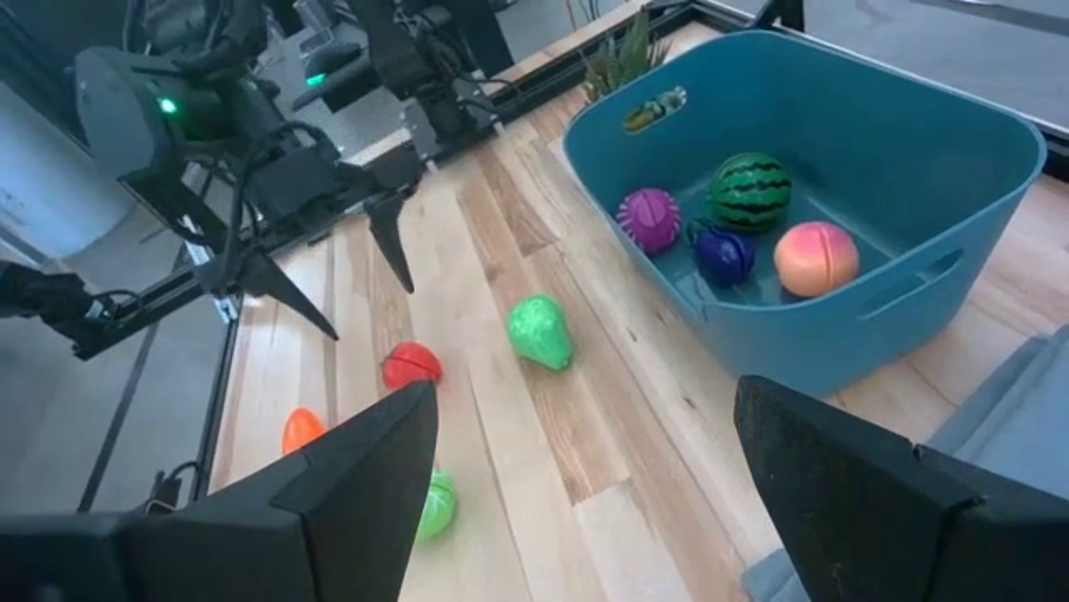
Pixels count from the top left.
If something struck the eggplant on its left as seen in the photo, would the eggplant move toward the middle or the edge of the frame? the edge
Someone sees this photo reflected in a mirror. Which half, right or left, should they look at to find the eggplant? left
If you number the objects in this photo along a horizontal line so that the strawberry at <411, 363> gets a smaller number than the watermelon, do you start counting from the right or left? left
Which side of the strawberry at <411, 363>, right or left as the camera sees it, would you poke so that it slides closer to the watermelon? left
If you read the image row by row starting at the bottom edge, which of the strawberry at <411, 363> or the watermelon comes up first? the strawberry
